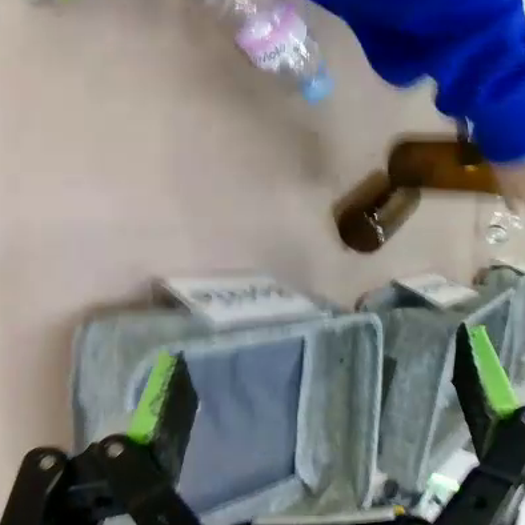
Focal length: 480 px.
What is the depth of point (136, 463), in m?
0.09
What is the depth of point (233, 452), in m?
0.41
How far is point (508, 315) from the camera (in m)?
0.70
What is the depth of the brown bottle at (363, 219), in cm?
53.1
